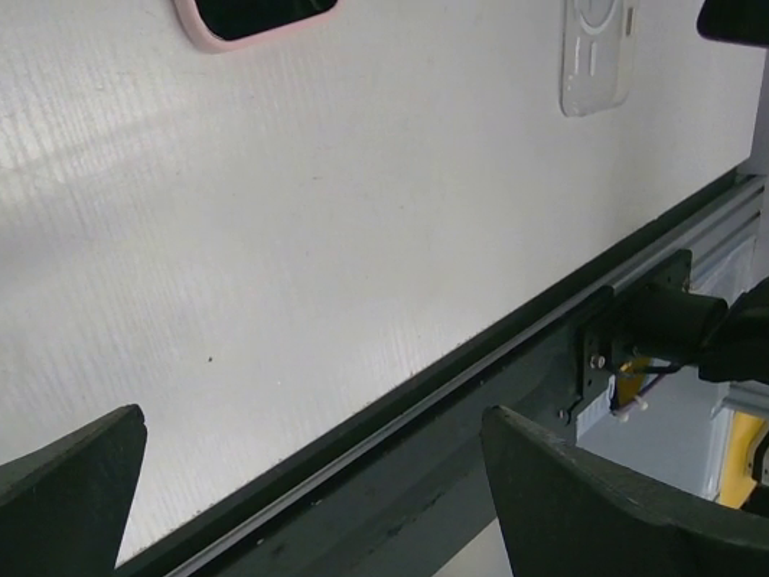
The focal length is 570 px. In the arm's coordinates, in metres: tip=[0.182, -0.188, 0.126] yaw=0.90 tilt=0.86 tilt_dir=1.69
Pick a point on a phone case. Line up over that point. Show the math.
Phone case: pixel (207, 41)
Where the gripper would land: (139, 328)
Gap right in the image ≈ 0.032 m
Gap up in the image ≈ 0.108 m
Image right, in the arm's axes = (cos(yaw), sin(yaw)) = (cos(0.90), sin(0.90)) = (0.622, 0.783)
Image up, in the arm's axes = (-sin(yaw), cos(yaw)) = (-0.783, 0.622)
Move = gap right × image right + gap up × image up = 0.032 × (0.622, 0.783) + 0.108 × (-0.783, 0.622) = (-0.065, 0.092) m
Goal = tip + move = (0.182, -0.188) + (-0.065, 0.092) = (0.117, -0.096) m
Length of the move = √((-0.065)² + 0.092²) = 0.113 m
Already lined up (within 0.02 m)? 0.113 ≥ 0.02, so no
